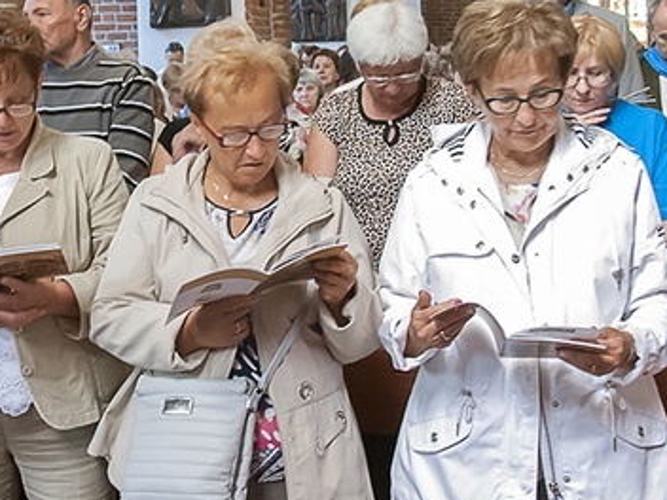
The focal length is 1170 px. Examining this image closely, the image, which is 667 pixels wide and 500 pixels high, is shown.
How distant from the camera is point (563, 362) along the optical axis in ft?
7.05

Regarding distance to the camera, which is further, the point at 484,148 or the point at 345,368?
the point at 345,368

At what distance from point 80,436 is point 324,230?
727 millimetres

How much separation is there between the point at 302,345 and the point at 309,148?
882 millimetres

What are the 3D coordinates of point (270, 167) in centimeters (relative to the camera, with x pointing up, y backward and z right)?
(16, -228, -13)

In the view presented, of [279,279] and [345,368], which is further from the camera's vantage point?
[345,368]

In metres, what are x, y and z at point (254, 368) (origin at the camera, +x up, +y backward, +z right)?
(-0.23, -2.27, -0.15)

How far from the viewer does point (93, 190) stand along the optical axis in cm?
254

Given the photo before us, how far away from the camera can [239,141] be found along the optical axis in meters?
2.21

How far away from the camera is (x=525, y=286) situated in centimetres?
213

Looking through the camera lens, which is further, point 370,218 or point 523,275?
point 370,218

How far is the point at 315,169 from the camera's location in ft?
9.78

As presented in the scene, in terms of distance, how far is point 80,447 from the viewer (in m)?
2.50

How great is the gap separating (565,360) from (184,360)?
2.31ft

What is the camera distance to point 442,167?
224cm

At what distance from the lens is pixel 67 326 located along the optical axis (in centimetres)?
245

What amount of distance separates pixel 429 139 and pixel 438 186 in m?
0.87

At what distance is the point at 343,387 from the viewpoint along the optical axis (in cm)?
234

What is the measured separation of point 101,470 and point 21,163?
0.70 metres

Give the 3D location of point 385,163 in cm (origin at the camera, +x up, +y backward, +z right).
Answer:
(23, -307, 14)

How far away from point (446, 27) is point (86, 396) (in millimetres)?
16407
